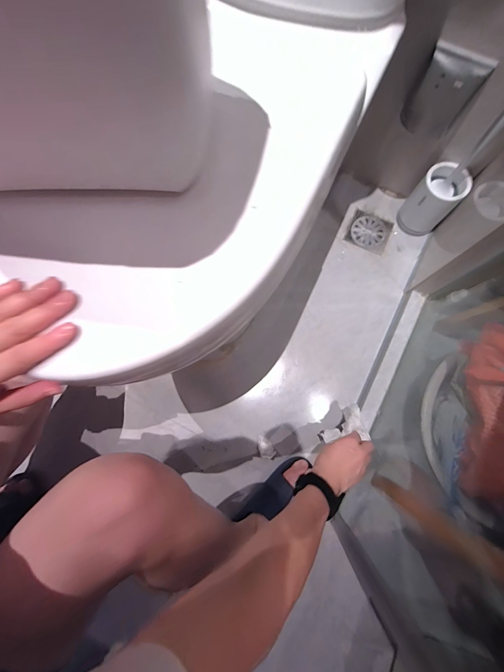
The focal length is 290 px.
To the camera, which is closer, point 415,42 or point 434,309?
point 415,42

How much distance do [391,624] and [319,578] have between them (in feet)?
0.576

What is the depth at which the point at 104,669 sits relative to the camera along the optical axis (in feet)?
0.576

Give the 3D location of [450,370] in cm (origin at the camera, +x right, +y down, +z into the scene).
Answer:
(37.4, 6.5, 55.1)

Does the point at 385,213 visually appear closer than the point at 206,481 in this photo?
No

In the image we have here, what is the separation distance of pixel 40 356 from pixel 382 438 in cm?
61.0

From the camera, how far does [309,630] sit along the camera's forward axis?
57.0 centimetres

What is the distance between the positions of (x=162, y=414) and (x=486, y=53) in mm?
860

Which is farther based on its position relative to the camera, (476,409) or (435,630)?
(435,630)

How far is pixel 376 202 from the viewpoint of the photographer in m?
0.766

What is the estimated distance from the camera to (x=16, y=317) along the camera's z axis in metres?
0.225

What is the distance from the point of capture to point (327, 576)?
22.78 inches

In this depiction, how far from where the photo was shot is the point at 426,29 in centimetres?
48.4

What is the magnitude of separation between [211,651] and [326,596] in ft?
1.629

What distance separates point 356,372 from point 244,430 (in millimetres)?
285

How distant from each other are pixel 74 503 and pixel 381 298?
2.237 feet

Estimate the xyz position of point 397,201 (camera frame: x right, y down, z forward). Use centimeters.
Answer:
(37.8, -34.8, 76.1)

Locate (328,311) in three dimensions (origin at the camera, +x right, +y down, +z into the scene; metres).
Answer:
(0.180, -0.057, 0.689)

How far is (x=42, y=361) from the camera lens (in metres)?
0.233

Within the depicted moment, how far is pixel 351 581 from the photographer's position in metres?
0.584

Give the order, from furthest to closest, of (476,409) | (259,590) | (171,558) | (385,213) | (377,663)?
(385,213) → (377,663) → (476,409) → (171,558) → (259,590)

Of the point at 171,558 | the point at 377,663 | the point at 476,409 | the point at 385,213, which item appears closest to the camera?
the point at 171,558

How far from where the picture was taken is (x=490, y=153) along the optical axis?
58.3cm
